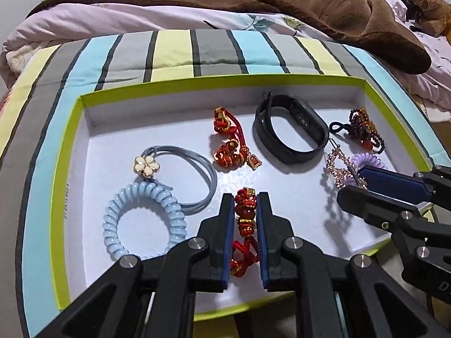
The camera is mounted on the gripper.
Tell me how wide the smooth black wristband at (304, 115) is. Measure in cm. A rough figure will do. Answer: 6 centimeters
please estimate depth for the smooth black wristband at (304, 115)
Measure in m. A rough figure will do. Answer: 0.18 meters
